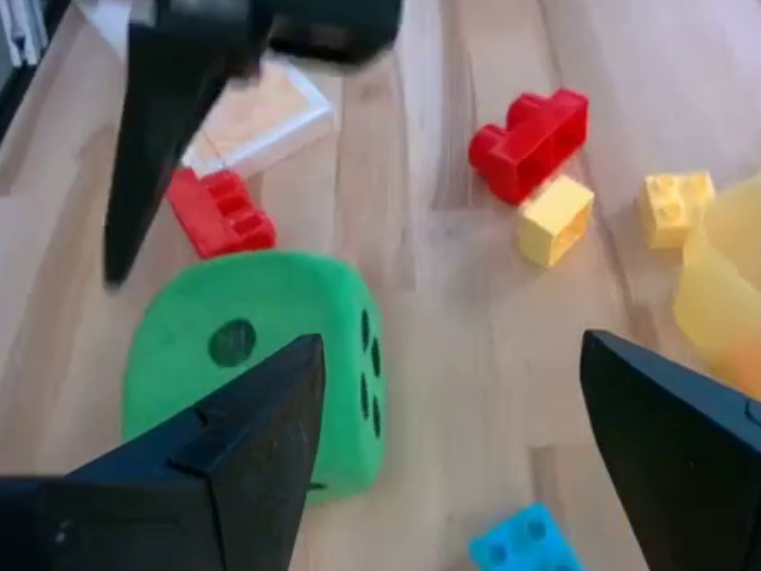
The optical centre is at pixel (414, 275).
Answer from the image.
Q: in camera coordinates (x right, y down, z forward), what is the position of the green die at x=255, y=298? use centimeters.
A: -5.5, 1.0, 19.2
